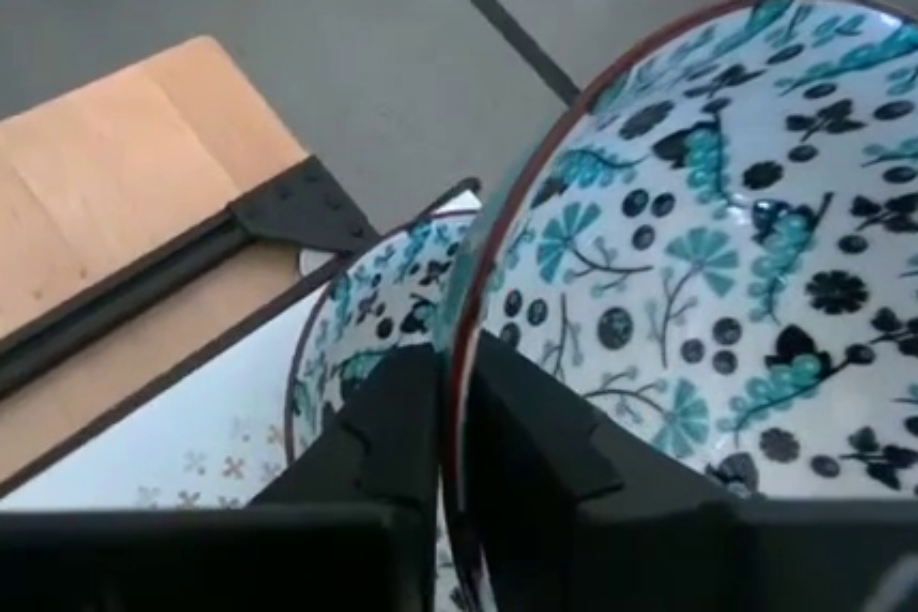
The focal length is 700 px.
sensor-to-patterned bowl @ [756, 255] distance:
15.2cm
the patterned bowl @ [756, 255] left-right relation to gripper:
right
